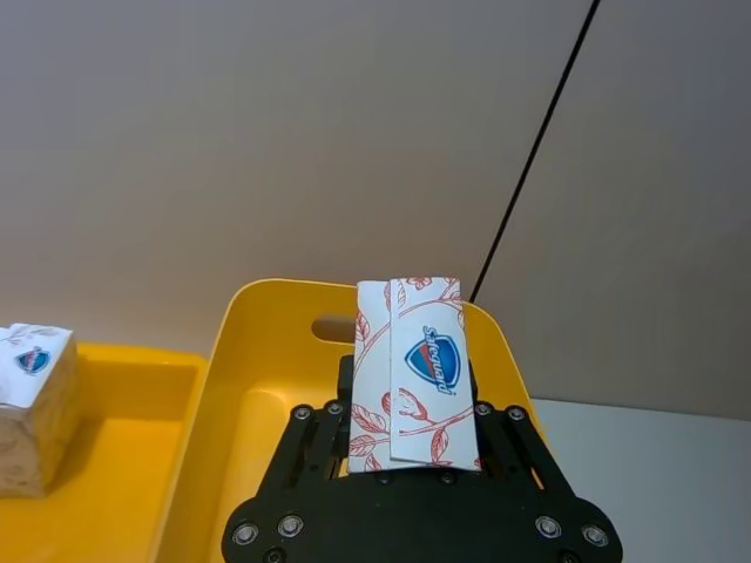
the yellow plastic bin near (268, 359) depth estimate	39 cm
